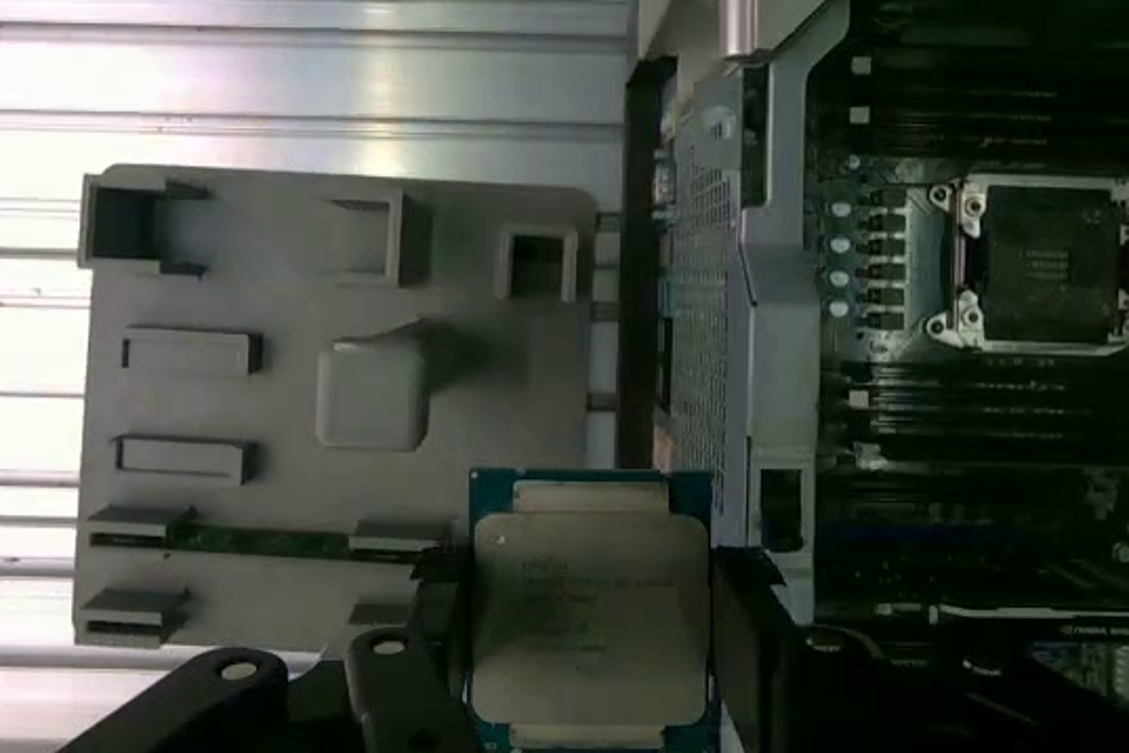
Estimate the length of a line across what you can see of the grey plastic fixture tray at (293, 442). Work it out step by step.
Real span ≈ 21.7 cm
Edges: (86, 403), (586, 420)
Apparent span = √((586 - 86)² + (420 - 403)²) = 500 px
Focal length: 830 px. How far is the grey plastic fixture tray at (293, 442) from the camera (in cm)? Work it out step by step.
Distance from the camera = focal length · real span / apparent span = 830 · 21.7 / 500 = 36.0 cm
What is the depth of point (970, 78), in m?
0.351
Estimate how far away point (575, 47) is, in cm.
37.1
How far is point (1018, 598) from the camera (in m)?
0.285
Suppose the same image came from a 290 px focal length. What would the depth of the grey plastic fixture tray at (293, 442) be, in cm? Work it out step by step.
Distance from the camera = focal length · real span / apparent span = 290 · 21.7 / 500 = 12.6 cm
